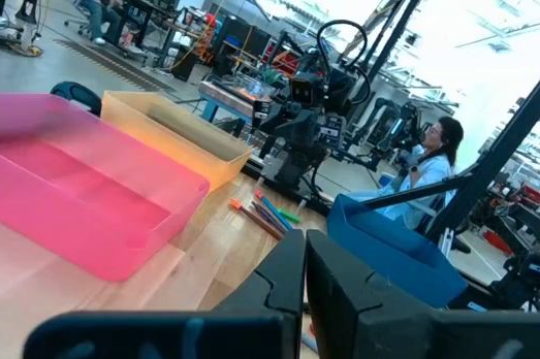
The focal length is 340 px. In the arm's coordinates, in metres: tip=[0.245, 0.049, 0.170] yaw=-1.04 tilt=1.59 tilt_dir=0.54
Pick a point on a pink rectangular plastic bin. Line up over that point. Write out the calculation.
Pink rectangular plastic bin: pixel (83, 189)
Where the gripper would land: below the picture
Error right in the picture ~ -0.187 m
Error up in the picture ~ 0.285 m
Picture right, in the arm's axes = (cos(yaw), sin(yaw)) = (cos(-1.04), sin(-1.04)) = (0.506, -0.862)
Picture up, in the arm's axes = (-sin(yaw), cos(yaw)) = (0.862, 0.506)
Move = error right * picture right + error up * picture up = -0.187 * (0.506, -0.862) + 0.285 * (0.862, 0.506) = (0.151, 0.305) m
Target = tip + move = (0.245, 0.049) + (0.151, 0.305) = (0.396, 0.354) m
Length of the move = sqrt(0.151**2 + 0.305**2) = 0.340 m
Already lined up (within 0.02 m)? 0.340 >= 0.02, so no
